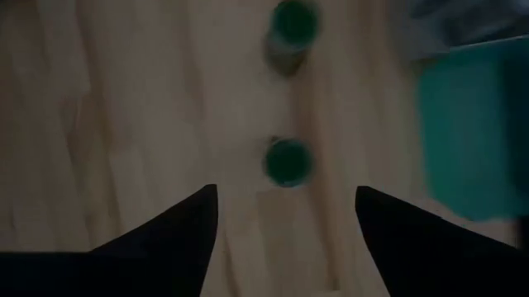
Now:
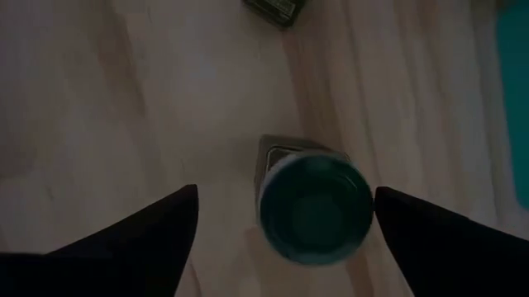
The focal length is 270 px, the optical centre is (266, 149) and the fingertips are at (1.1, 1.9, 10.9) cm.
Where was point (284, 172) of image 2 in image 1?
[277, 144]
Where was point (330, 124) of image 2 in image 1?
[311, 135]
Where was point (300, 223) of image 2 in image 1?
[282, 166]
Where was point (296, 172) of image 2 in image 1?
[281, 145]
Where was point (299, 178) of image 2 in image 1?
[282, 147]
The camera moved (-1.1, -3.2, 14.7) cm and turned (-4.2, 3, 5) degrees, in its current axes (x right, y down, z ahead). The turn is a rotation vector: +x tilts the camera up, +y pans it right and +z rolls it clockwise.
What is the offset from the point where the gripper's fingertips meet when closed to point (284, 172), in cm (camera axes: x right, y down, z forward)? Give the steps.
In image 1: (277, 144)
Lens distortion: small
With the camera's turn undone = (277, 144) rotated by (4.2, -3, -5) degrees = (262, 124)
Parallax in y = 124 − 172 = -48 px
Pixels from centre = 124 − 149 = -25 px
Depth = (focal length × move down − pixels from centre × move ahead) ÷ parallax = (270 × (-3.2) − (-25) × 14.7) ÷ (-48) = (-864 − (-367.5)) ÷ (-48) = -496.5 ÷ (-48) = 10.3 cm
Right of the camera = (x − centre x) × depth ÷ focal length = (284 − 266) × 10.3 ÷ 270 = 0.7 cm
Down from the camera = (y − centre y) × depth ÷ focal length = (172 − 149) × 10.3 ÷ 270 = 0.9 cm
Offset = (right, down, depth) − fingertips = (0.7, 0.9, 10.3) − (1.1, 1.9, 10.9) = (-0.4, -1.0, -0.6) cm
Between the fingers? maybe
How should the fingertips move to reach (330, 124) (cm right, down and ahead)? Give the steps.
In image 1: (311, 135)
Lens distortion: small
With the camera's turn undone = (311, 135) rotated by (4.2, -3, -5) degrees = (295, 112)
Parallax in x = 295 − 330 = -35 px
Pixels from centre = 295 − 266 = 29 px
Depth = (focal length × move right − pixels from centre × move ahead) ÷ parallax = (270 × (-1.1) − 29 × 14.7) ÷ (-35) = (-297 − 426.3) ÷ (-35) = -723.3 ÷ (-35) = 20.7 cm
Right of the camera = (x − centre x) × depth ÷ focal length = (330 − 266) × 20.7 ÷ 270 = 4.9 cm
Down from the camera = (y − centre y) × depth ÷ focal length = (124 − 149) × 20.7 ÷ 270 = -1.9 cm
Offset = (right, down, depth) − fingertips = (4.9, -1.9, 20.7) − (1.1, 1.9, 10.9) = (3.8, -3.8, 9.8) cm
Between the fingers? no
